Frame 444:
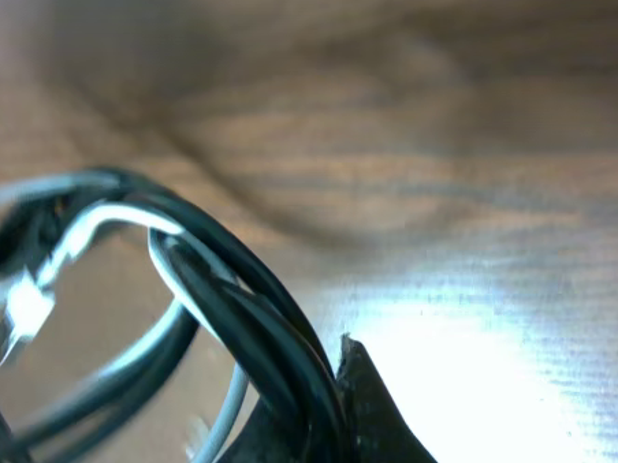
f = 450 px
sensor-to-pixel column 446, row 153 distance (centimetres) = 16.1
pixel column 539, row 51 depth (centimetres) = 14.4
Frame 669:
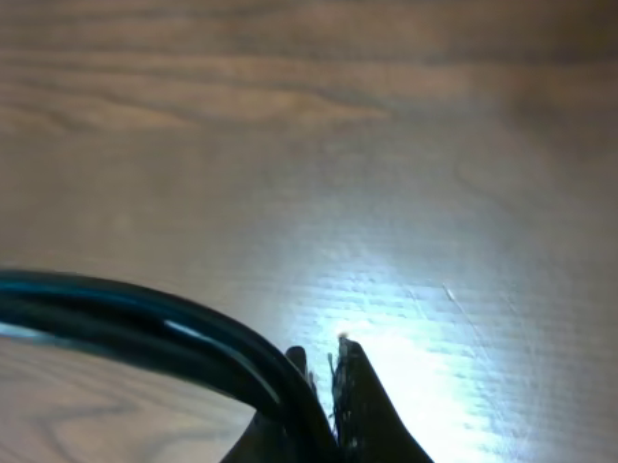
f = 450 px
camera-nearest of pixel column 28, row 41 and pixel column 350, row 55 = pixel column 350, row 55
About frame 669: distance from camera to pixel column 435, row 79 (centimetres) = 18.9
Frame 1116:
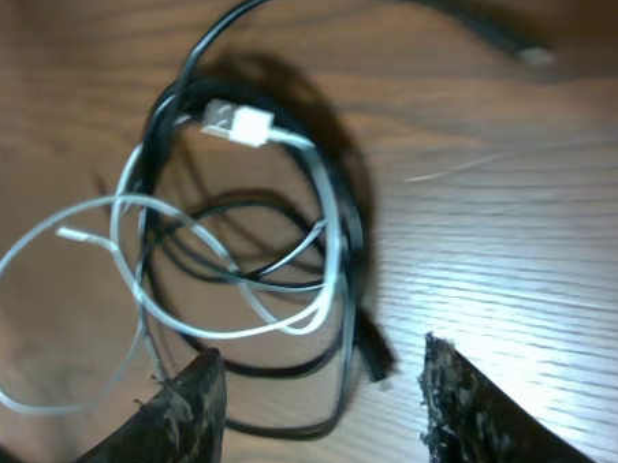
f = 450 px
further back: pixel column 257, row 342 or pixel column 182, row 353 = pixel column 182, row 353
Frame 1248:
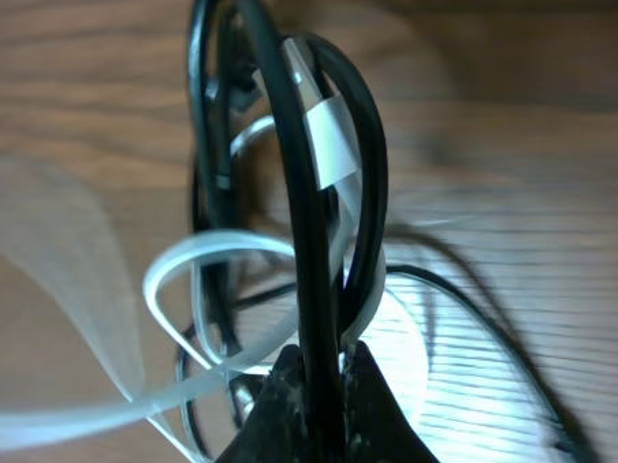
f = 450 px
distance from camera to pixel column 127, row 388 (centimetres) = 22.7
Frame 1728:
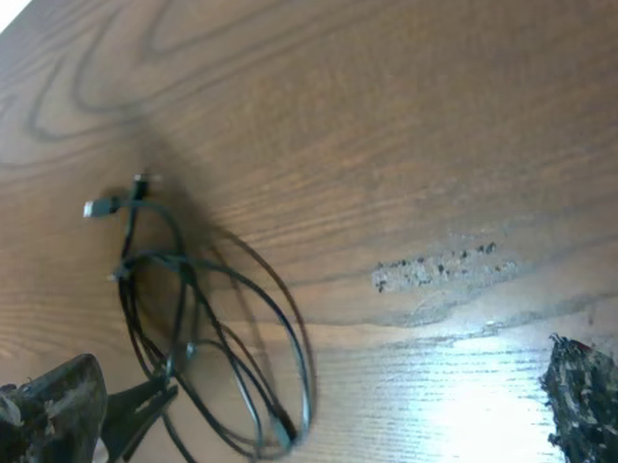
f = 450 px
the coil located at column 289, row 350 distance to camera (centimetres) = 31.8
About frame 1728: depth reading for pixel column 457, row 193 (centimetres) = 23.3
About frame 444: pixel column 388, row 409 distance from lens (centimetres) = 7.1
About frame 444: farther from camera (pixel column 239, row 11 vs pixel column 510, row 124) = pixel column 239, row 11
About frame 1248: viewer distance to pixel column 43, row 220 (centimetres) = 21.5
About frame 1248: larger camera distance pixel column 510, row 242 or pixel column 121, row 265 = pixel column 121, row 265
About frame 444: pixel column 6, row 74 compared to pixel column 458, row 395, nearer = pixel column 458, row 395
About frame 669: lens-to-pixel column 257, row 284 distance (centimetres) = 24.1
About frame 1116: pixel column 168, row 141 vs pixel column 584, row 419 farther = pixel column 168, row 141
